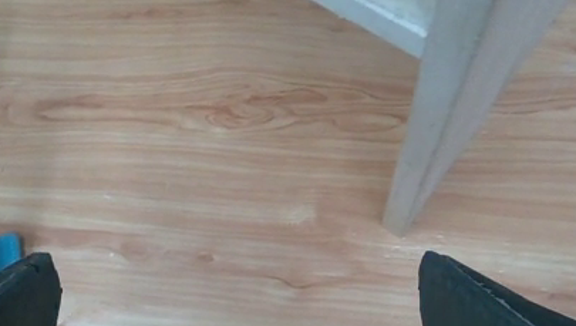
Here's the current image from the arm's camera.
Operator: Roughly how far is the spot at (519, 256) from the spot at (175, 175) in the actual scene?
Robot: ~22.1 cm
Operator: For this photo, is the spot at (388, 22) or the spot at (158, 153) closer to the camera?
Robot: the spot at (388, 22)
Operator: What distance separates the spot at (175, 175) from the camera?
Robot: ~40.8 cm
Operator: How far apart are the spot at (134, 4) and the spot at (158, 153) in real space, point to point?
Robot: ~12.5 cm
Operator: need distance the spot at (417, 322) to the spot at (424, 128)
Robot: ~16.8 cm
